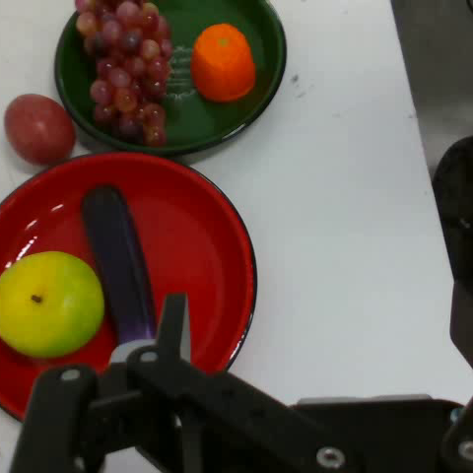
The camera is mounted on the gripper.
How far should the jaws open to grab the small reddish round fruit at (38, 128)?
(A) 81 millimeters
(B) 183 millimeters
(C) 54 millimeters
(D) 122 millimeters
C
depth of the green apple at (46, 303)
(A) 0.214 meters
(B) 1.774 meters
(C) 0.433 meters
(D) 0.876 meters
C
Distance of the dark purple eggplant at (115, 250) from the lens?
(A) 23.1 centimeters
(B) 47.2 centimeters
B
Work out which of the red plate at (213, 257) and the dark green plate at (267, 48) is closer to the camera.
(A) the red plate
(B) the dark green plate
A
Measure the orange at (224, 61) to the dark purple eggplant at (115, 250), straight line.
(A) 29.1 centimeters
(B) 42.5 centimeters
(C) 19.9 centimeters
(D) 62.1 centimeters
C
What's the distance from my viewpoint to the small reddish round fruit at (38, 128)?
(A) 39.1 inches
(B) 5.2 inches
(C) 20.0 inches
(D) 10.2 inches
C
